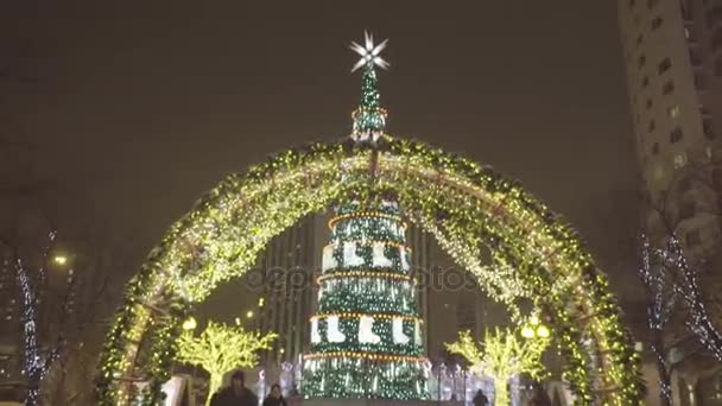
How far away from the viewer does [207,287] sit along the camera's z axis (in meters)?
9.85

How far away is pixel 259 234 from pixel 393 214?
1552cm

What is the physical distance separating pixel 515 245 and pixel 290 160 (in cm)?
375

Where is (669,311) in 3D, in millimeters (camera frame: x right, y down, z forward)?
(11242, 3964, 22359)

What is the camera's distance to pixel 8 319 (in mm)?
30672

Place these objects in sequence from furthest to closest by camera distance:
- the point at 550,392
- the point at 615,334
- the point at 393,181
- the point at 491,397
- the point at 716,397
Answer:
the point at 491,397 → the point at 716,397 → the point at 550,392 → the point at 393,181 → the point at 615,334

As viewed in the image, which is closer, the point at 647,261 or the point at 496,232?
the point at 496,232

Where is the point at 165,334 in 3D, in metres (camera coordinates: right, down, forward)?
(-2.90, 1.95, 9.09)

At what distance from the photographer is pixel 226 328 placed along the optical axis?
39.3 metres

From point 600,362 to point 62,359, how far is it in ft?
60.2

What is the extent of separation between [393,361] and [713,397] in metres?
14.6

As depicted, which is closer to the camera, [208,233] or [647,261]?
[208,233]

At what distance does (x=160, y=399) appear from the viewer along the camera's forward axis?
908 cm

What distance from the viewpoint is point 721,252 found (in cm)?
2178

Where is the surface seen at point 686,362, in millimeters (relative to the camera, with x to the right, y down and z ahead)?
(14053, 6886, 26422)

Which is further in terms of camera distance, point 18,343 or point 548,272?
point 18,343

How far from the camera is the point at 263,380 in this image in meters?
40.4

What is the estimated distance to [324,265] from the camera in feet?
86.3

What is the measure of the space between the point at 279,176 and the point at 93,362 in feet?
54.4

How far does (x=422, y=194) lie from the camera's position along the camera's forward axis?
1005 cm

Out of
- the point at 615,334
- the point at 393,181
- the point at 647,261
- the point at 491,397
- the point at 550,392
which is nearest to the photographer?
the point at 615,334

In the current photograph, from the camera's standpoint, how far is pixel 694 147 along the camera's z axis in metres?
37.3

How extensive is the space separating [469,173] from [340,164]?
2040mm
